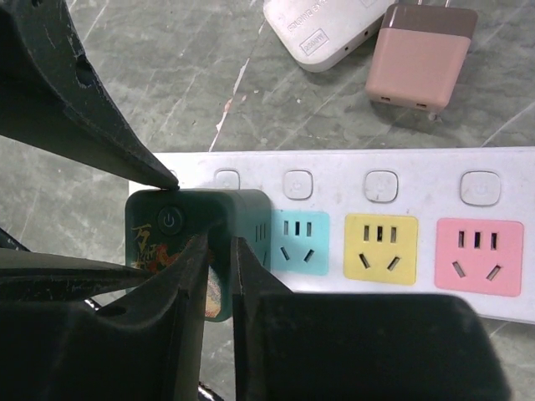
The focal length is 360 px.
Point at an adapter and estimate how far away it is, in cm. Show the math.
Position in the image: (426, 33)
Edges: (377, 43), (461, 65)
Apparent span = sqrt((461 - 377)^2 + (65 - 43)^2) = 87 px
Actual span ≈ 4.0 cm
Depth = focal length * actual span / apparent span = 360 * 4.0 / 87 = 16.6 cm
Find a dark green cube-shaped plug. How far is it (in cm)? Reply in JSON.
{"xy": [167, 215], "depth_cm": 15.8}
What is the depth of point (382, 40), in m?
0.18
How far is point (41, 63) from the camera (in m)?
0.08
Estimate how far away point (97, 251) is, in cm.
29.2
